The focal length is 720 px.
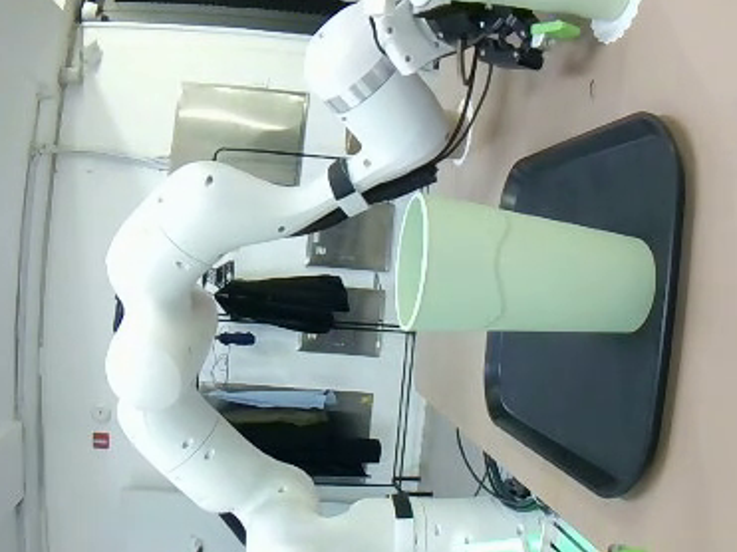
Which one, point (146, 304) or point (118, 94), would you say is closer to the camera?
point (146, 304)

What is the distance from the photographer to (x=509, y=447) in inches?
26.62

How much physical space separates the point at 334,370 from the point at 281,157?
4.389 feet

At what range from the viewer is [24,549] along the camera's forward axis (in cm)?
380.6

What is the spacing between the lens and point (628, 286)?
44.2 cm

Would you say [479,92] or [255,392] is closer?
[479,92]

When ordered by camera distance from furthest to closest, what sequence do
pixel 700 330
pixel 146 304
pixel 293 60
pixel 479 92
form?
pixel 293 60 → pixel 479 92 → pixel 146 304 → pixel 700 330

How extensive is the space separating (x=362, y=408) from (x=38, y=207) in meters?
2.275

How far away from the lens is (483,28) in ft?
1.985

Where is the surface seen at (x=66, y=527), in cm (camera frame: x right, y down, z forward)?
(-191.3, 152.2, 405.6)

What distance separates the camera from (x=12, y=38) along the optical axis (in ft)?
11.043

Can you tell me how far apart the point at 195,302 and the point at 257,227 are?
116 mm

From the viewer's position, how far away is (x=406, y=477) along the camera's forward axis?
4.162 m

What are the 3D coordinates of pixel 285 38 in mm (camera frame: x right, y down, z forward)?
(-541, -1538, 4485)

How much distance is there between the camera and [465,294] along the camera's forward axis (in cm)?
41.9

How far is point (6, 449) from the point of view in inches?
142.47

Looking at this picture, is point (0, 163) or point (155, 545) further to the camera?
point (155, 545)

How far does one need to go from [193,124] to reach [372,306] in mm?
1591

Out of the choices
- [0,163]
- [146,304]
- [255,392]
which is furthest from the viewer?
[255,392]

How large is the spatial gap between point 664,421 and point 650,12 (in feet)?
0.952

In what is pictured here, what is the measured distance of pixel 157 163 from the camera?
4311 millimetres

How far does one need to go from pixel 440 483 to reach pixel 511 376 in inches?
129.80

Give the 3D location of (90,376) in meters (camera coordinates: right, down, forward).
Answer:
(-1.702, 0.579, 4.156)
